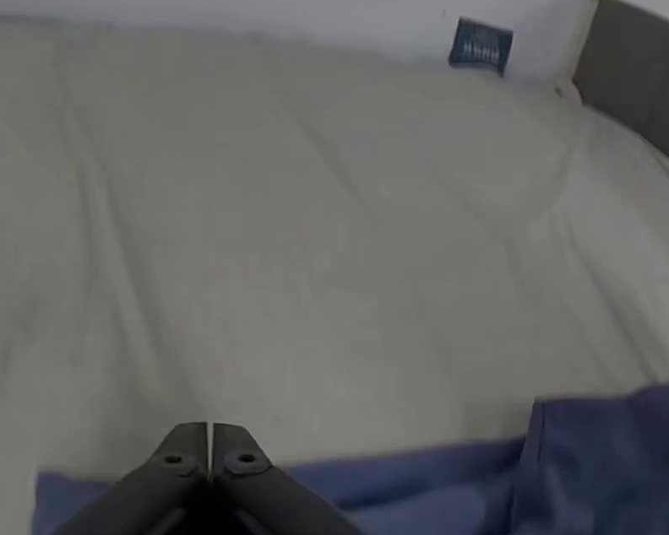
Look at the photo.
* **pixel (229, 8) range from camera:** 98.2 centimetres
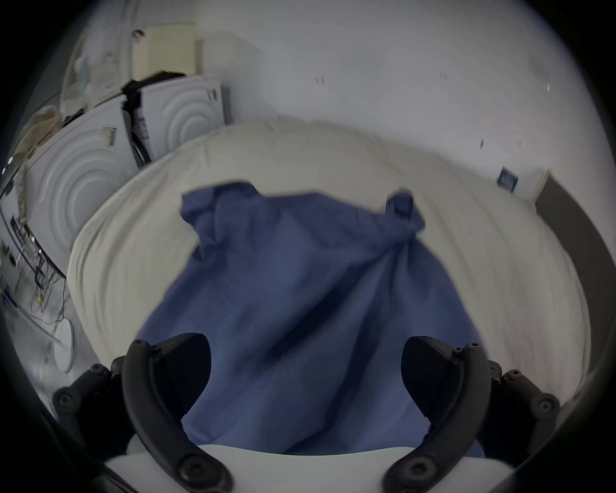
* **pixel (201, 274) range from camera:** 18.9 centimetres
